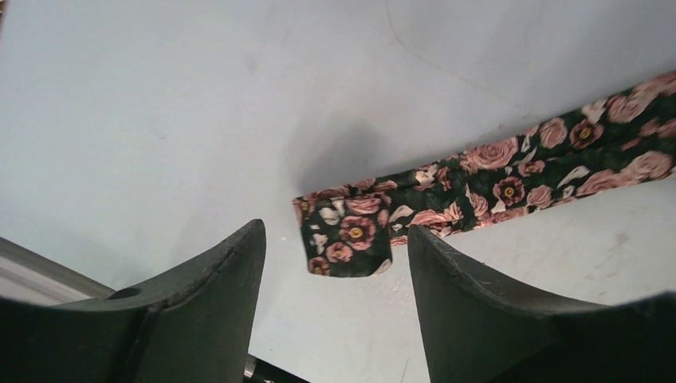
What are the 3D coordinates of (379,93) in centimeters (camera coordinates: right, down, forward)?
(2.9, -7.4, 25.7)

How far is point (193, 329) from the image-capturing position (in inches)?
3.04

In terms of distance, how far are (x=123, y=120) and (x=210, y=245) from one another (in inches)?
4.70

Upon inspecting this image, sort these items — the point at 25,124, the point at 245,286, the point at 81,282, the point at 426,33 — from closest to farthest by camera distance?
the point at 245,286, the point at 426,33, the point at 25,124, the point at 81,282

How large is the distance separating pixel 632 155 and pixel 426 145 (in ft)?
0.509

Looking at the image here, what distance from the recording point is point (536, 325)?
0.053 metres

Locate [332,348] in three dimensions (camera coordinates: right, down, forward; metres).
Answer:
(-0.008, 0.147, 0.321)

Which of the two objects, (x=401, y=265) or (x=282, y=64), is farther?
(x=401, y=265)

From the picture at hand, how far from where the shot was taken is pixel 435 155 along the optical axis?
0.883 feet

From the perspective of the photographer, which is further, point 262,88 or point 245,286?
point 262,88

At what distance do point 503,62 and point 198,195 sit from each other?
0.843 ft

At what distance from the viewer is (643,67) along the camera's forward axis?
0.249 meters

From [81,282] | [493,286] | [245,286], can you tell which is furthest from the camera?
[81,282]

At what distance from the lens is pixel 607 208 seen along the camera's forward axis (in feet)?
0.914

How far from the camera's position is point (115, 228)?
290mm

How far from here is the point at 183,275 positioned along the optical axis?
8.9 centimetres

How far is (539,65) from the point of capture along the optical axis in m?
0.249

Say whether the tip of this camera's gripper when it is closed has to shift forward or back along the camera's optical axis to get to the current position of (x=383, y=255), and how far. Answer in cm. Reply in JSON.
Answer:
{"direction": "forward", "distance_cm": 7.5}

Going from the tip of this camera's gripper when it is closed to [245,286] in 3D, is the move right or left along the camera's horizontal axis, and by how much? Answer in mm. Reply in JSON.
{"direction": "left", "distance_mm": 30}

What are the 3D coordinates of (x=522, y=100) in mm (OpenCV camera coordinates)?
(137, -69, 256)

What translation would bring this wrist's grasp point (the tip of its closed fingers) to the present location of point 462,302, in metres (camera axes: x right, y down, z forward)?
(0.033, 0.010, -0.065)

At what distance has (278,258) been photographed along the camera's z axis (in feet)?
0.970

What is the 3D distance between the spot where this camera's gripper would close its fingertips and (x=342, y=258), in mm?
81

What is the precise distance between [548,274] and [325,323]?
201 millimetres

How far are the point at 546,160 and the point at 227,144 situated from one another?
0.806ft

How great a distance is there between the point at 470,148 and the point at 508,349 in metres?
0.226
